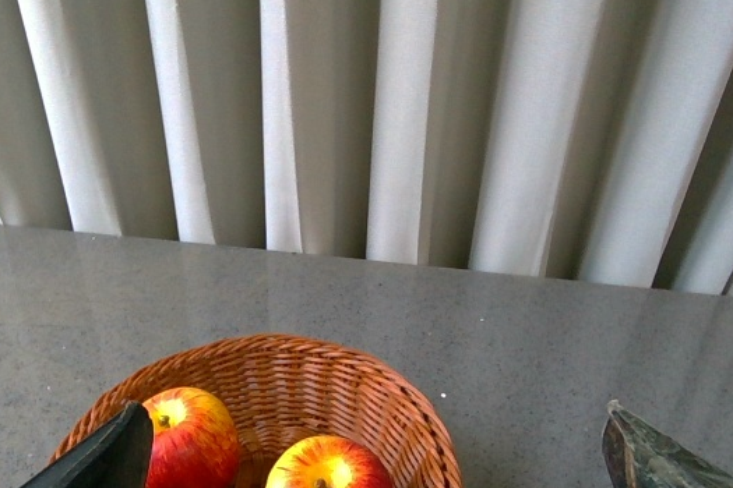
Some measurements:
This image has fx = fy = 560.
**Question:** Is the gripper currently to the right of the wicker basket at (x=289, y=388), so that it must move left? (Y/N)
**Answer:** Y.

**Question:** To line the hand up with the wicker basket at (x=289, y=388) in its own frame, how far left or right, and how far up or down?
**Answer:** Left: 32 mm, down: 195 mm.

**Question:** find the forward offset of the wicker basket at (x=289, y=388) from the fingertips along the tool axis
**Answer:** 255 mm.

